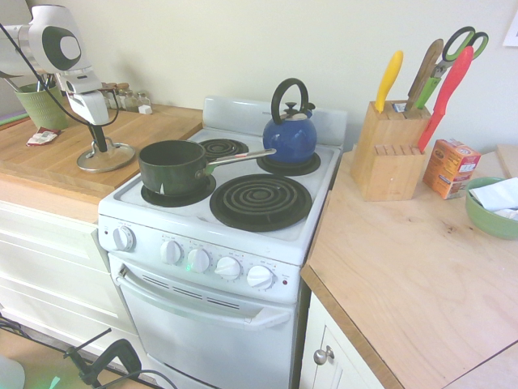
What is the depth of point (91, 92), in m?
0.737
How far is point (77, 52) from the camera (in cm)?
69.2
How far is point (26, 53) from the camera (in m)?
0.624
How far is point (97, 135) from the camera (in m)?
0.835
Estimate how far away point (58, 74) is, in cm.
73.3
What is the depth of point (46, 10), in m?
0.663
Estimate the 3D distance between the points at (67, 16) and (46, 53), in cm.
13.3
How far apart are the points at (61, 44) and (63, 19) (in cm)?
8.8
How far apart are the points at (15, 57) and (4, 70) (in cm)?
4.7
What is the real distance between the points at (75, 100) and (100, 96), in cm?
11.9
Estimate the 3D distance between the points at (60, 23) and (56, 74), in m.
0.116
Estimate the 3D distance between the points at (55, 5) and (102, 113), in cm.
23.6
